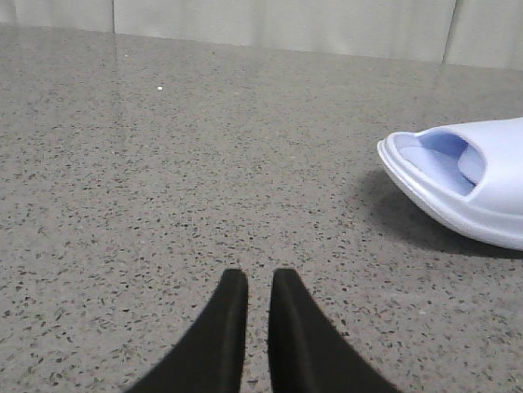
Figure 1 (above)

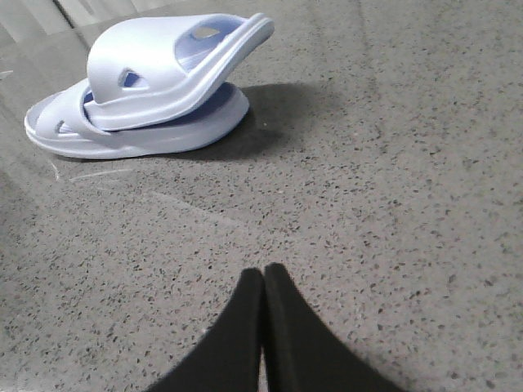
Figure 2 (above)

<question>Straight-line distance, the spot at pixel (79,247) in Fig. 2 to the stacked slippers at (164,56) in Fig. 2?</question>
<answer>~14.5 cm</answer>
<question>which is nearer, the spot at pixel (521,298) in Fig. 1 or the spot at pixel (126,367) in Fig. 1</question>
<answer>The spot at pixel (126,367) in Fig. 1</answer>
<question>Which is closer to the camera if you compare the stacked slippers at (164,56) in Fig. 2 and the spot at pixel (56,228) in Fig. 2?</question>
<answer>The stacked slippers at (164,56) in Fig. 2</answer>
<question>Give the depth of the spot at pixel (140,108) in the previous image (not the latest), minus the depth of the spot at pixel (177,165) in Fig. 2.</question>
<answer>6.5 cm</answer>
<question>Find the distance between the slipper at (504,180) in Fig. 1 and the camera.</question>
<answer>~23.6 cm</answer>
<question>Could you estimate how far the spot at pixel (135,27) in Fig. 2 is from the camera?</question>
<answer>~27.4 cm</answer>
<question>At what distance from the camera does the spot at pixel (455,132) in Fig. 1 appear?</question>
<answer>~27.4 cm</answer>
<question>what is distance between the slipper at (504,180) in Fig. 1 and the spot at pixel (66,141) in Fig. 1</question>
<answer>~27.5 cm</answer>
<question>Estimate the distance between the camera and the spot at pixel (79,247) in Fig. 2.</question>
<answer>~28.5 cm</answer>
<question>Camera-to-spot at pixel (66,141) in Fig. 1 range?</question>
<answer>~32.0 cm</answer>
